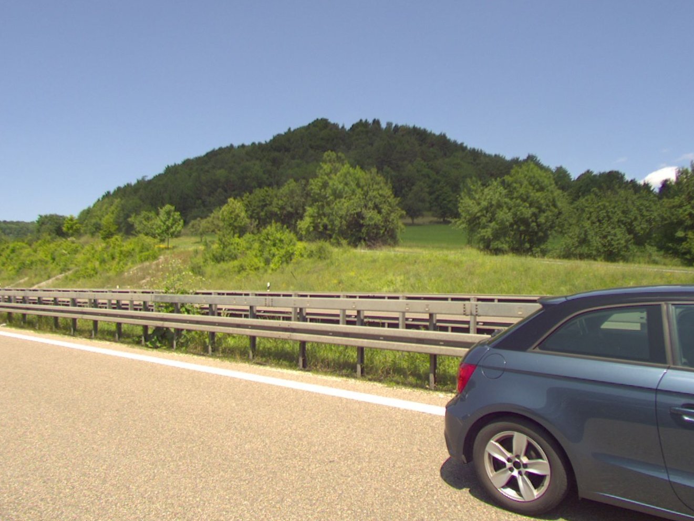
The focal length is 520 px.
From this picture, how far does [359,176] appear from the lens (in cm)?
6587

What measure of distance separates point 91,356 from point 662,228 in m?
61.8

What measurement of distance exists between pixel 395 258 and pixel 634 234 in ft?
106

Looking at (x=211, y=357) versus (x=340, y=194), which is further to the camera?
(x=340, y=194)

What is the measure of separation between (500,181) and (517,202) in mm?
7634

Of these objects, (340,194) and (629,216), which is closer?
(629,216)

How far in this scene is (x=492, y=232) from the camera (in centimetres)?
5653

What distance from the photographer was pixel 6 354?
34.5 ft

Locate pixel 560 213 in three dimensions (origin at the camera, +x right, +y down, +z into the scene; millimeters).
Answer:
(24790, -5351, 62681)

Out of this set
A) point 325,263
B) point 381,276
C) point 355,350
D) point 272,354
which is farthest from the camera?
point 325,263

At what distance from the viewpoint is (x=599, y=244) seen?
54.0m

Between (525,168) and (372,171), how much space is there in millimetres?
17655

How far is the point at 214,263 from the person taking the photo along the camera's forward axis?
53.9 metres

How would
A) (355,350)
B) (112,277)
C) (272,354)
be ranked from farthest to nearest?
1. (112,277)
2. (272,354)
3. (355,350)

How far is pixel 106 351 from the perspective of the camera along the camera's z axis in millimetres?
10680

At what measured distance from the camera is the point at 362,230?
204 ft

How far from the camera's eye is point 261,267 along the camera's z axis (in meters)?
46.9

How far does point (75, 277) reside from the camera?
64.8 m

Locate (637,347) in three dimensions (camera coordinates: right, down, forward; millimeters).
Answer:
(1810, 529, 3368)

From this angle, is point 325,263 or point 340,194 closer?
point 325,263

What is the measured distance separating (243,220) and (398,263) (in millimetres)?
24786

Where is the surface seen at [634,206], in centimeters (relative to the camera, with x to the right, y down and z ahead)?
(2892, -523, 5466)

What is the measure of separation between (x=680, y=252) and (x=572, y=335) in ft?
195
